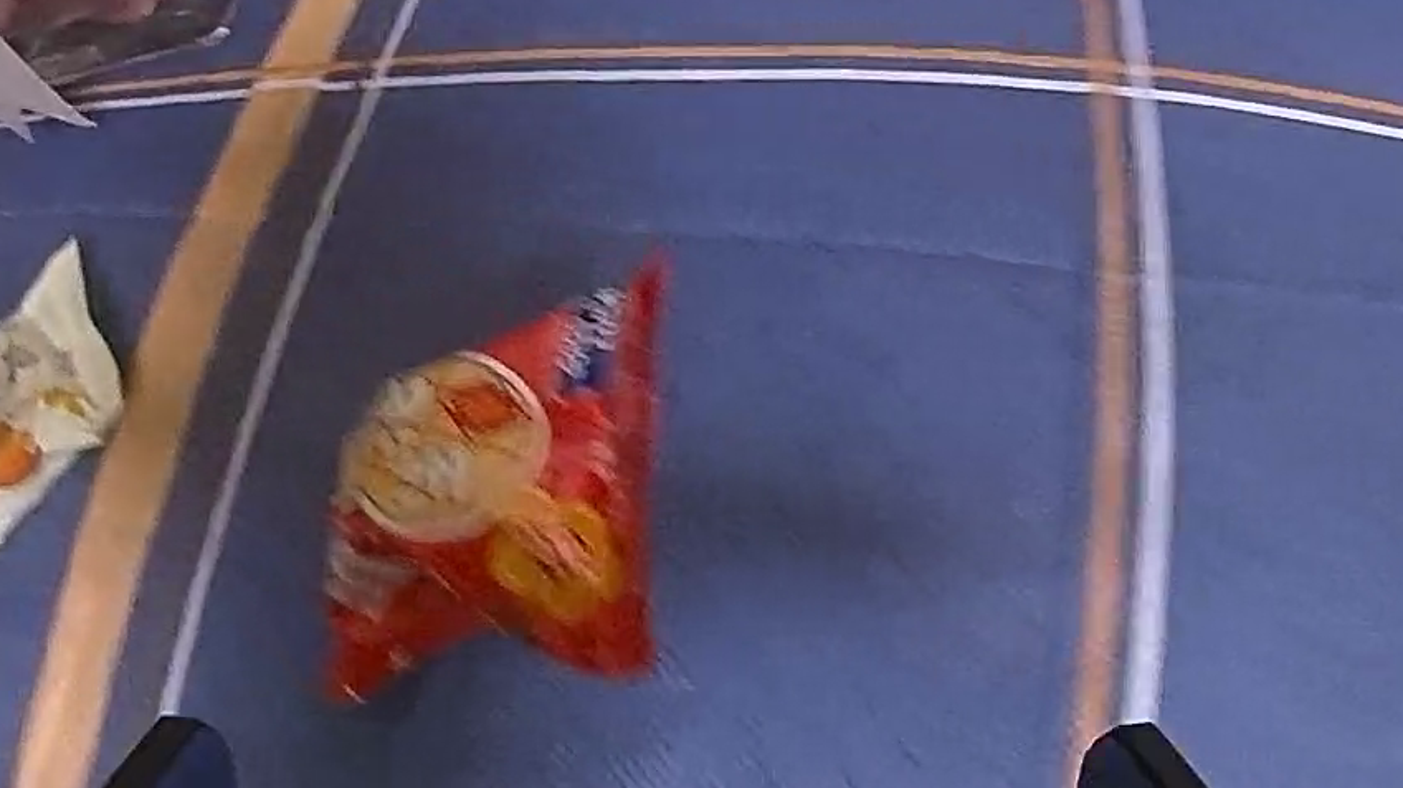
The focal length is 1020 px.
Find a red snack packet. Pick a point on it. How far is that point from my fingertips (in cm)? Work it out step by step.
Where the fingertips would meet: pixel (654, 704), depth ≈ 12.9 cm
Red snack packet: pixel (496, 474), depth ≈ 15.6 cm
Ahead = object depth - fingertip depth = 15.6 - 12.9 = 2.7 cm
Right of the fingertips ≈ -2.4 cm
Down from the fingertips ≈ -2.9 cm
Total distance = √(ahead² + right² + down²) = √(2.7² + (-2.4)² + (-2.9)²) = 4.6 cm
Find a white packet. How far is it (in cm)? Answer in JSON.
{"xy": [37, 392], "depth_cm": 23.1}
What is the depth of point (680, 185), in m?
0.23
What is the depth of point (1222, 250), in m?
0.19
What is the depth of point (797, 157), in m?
0.23
